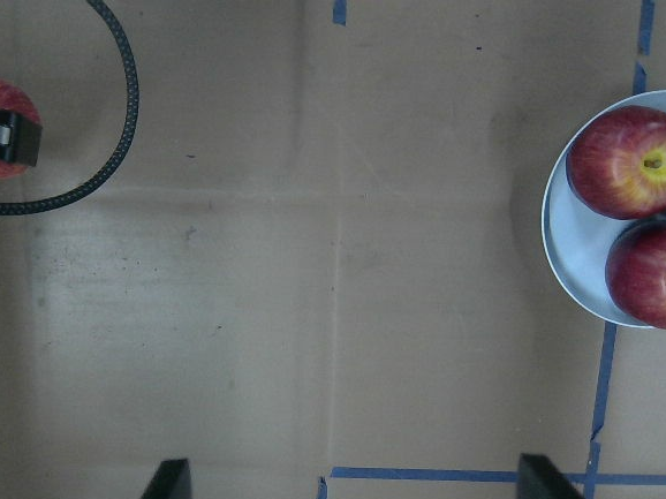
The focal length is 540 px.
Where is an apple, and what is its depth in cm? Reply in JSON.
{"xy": [622, 158], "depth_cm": 35.6}
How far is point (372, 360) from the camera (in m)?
0.453
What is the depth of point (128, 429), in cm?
46.5
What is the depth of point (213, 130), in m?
0.423
